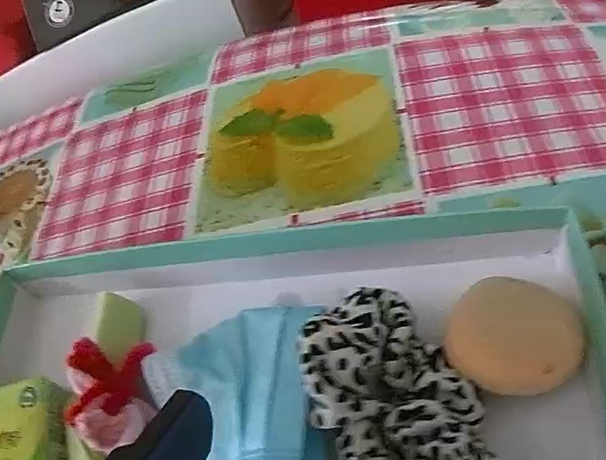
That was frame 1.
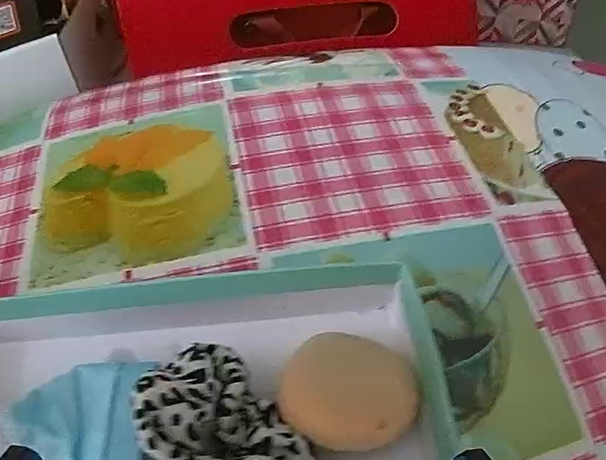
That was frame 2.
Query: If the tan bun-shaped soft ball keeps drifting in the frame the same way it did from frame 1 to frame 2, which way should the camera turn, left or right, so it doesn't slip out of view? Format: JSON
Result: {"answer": "left"}
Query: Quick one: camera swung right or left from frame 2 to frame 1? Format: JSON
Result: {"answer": "left"}
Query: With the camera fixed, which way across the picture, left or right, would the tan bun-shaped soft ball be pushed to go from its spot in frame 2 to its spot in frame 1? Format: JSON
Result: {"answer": "right"}
